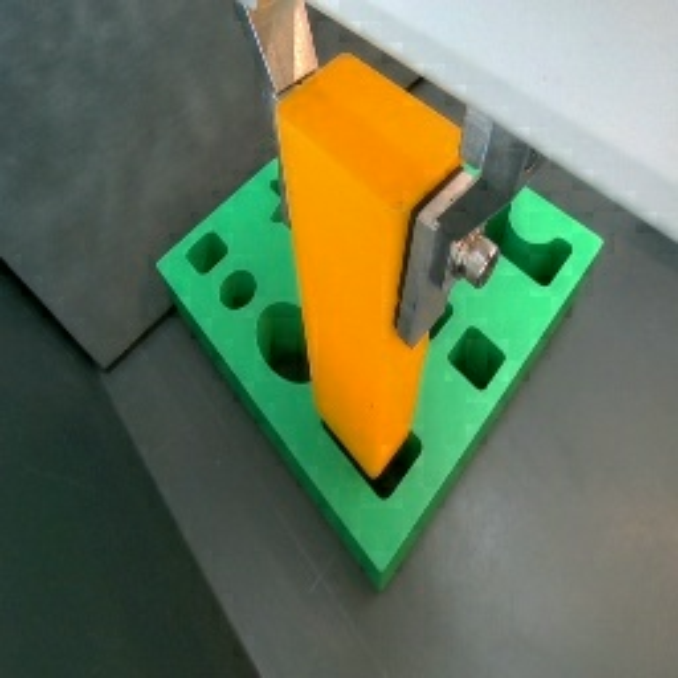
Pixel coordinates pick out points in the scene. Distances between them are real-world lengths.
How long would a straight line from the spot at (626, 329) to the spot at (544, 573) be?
0.161 m
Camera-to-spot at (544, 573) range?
0.247 m
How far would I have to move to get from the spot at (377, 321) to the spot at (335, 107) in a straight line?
0.052 m
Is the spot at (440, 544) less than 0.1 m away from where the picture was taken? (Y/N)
N
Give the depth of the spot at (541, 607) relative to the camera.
0.240 m
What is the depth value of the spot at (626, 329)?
0.312 m
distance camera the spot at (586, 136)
0.064 m
